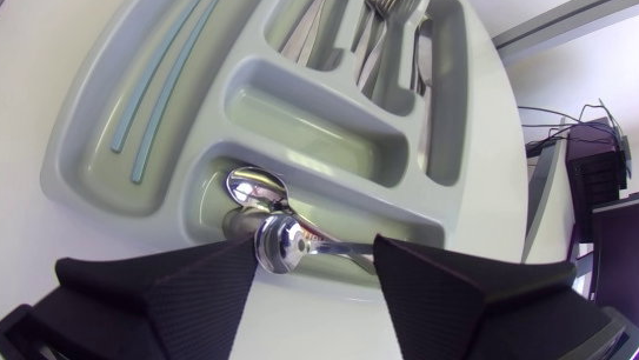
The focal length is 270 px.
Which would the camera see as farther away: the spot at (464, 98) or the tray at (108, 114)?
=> spot at (464, 98)
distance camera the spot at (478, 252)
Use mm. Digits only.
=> 276
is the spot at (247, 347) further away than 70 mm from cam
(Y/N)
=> Y
